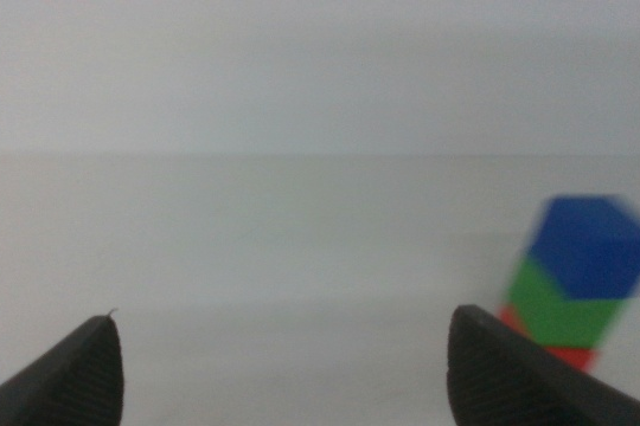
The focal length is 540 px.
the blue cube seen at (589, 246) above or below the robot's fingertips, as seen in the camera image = Above.
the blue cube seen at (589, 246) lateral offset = Right by 191 mm.
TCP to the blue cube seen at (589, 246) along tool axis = 193 mm.
